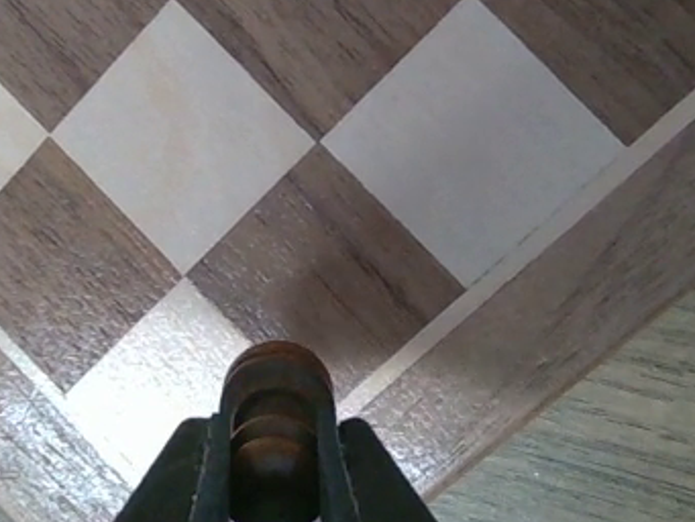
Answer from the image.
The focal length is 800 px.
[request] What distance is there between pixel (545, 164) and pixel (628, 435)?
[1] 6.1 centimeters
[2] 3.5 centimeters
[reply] [1]
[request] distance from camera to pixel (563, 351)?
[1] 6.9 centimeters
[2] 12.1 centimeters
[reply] [2]
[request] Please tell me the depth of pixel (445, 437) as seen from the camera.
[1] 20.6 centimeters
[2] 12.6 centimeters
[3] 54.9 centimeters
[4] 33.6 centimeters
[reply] [2]
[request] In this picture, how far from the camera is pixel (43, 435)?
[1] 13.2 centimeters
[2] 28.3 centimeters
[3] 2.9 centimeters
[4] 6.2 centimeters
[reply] [1]
